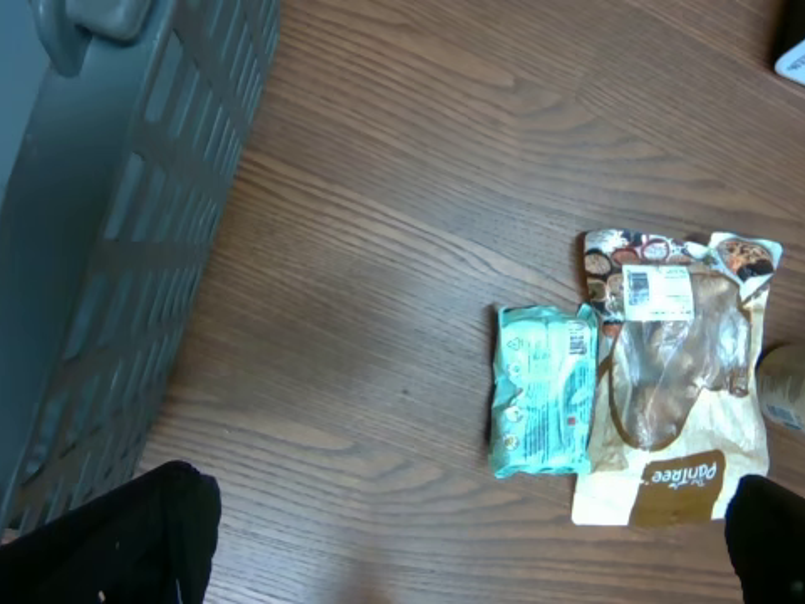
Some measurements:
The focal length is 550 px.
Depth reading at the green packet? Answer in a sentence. The green packet sits about 15.0 inches away.
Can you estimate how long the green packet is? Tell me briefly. Roughly 4.5 inches at its longest.
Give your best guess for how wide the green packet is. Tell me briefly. Around 2.7 inches across.
